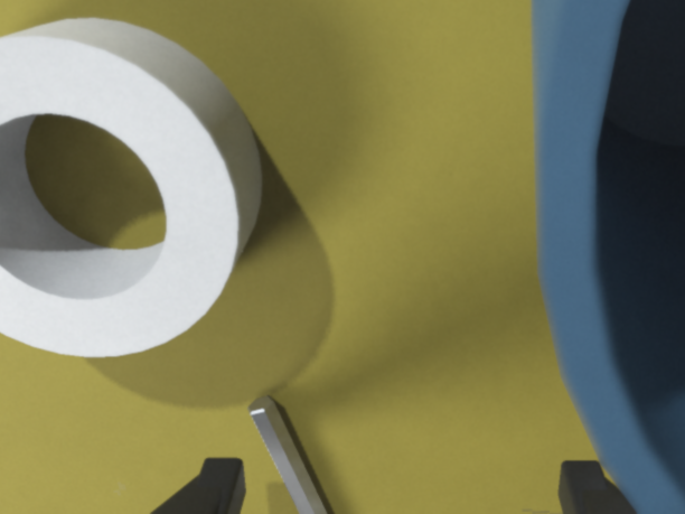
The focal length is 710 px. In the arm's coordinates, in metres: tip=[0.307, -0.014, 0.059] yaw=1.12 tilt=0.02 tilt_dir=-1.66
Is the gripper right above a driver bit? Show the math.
Driver bit: pixel (285, 456)
Where the gripper would land: (403, 433)
Error right in the image ~ -0.025 m
Error up in the image ~ -0.002 m
Image right, in the arm's axes = (cos(yaw), sin(yaw)) = (cos(1.12), sin(1.12)) = (0.436, 0.900)
Image up, in the arm's axes = (-sin(yaw), cos(yaw)) = (-0.900, 0.436)
Move = error right * image right + error up * image up = -0.025 * (0.436, 0.900) + (-0.002) * (-0.900, 0.436) = (-0.009, -0.023) m
Goal = tip + move = (0.307, -0.014) + (-0.009, -0.023) = (0.298, -0.037) m
Length of the move = sqrt((-0.009)**2 + (-0.023)**2) = 0.025 m
Lined up (within 0.02 m)? 0.025 >= 0.02, so no
